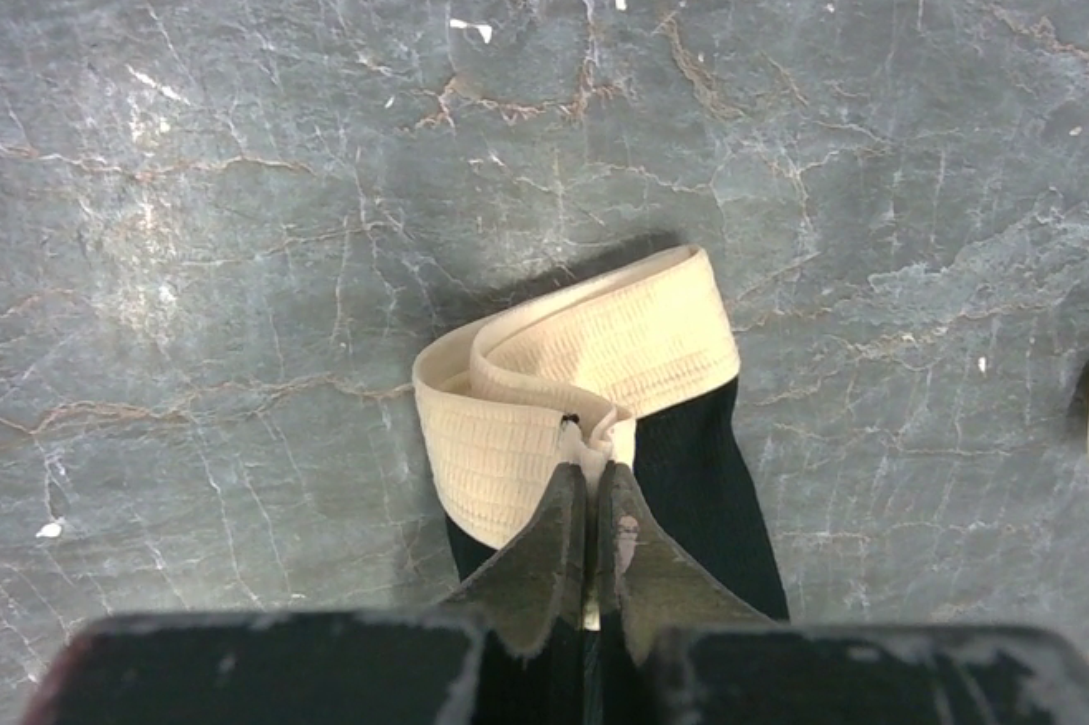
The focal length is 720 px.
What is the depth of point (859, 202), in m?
0.199
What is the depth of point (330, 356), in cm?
17.1
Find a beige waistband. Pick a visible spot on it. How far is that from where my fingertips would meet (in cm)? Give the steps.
Where the fingertips would meet: at (594, 479), depth: about 14.9 cm
Beige waistband: at (609, 350), depth: about 17.6 cm
Forward = object depth - fingertip depth = 17.6 - 14.9 = 2.7 cm
Right of the fingertips: about 0.3 cm
Down from the fingertips: about -2.8 cm
Distance = sqrt(forward^2 + right^2 + down^2) = sqrt(2.7^2 + 0.3^2 + (-2.8)^2) = 3.9 cm
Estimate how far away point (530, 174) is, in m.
0.169
